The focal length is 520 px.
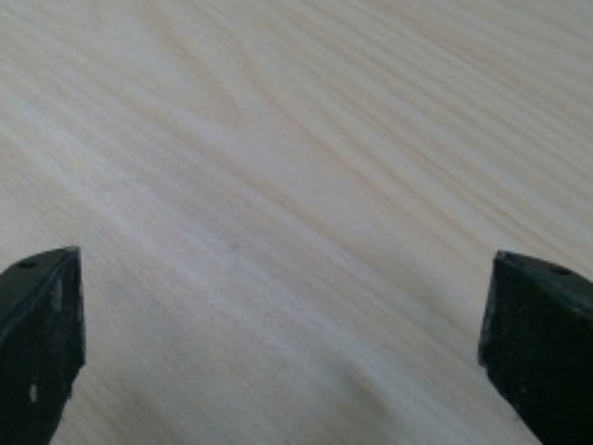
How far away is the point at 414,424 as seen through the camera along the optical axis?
0.396ft

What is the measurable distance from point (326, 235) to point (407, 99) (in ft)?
0.194

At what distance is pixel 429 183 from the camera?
0.156m

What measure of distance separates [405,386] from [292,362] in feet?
0.089

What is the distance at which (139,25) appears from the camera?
0.526ft

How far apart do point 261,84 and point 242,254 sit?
58mm

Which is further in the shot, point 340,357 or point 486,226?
point 486,226

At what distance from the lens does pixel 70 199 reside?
0.414 feet

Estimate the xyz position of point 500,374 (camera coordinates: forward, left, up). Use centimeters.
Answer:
(9.5, -3.5, -2.7)

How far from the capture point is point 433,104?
0.172 m

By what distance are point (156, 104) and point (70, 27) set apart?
0.039 m

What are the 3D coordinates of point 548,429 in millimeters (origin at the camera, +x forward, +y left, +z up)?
(85, -39, -32)

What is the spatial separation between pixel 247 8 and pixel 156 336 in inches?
4.54

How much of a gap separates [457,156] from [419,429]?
8.2 cm

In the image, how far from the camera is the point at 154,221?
129 millimetres

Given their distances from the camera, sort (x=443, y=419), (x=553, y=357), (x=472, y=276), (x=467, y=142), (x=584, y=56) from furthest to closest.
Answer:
(x=584, y=56) → (x=467, y=142) → (x=472, y=276) → (x=443, y=419) → (x=553, y=357)

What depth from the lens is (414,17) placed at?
0.627 feet

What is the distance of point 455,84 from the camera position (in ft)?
0.586

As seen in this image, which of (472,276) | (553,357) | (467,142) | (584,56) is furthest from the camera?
(584,56)

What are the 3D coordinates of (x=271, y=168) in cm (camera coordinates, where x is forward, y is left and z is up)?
(14.5, 0.7, 1.5)

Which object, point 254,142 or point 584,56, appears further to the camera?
point 584,56

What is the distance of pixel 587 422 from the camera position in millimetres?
78

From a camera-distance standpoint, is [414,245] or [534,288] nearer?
[534,288]
